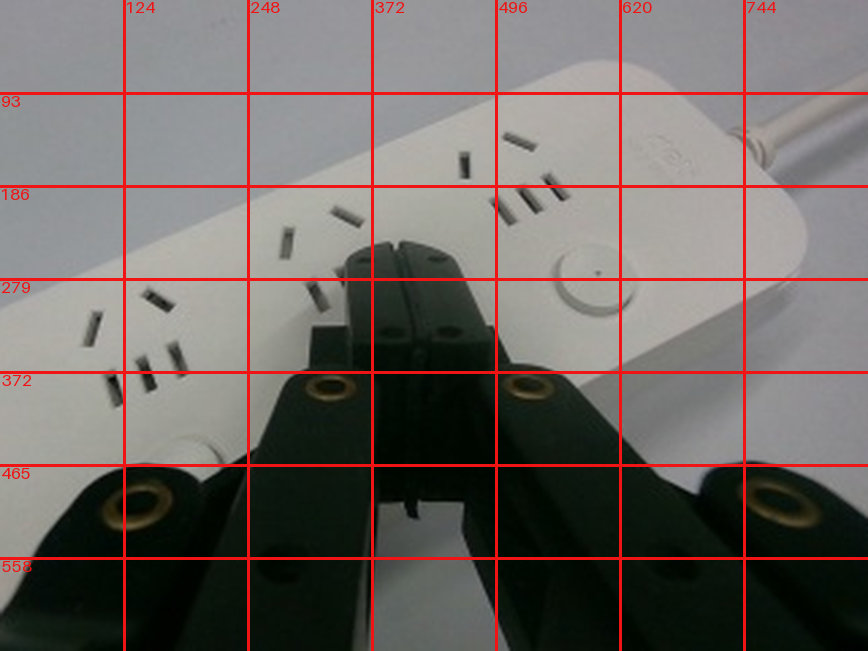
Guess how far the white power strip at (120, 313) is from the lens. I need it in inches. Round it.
5 inches
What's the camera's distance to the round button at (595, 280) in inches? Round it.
4 inches
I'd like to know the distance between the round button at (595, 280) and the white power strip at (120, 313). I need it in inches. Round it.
4 inches
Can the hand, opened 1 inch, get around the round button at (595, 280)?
yep
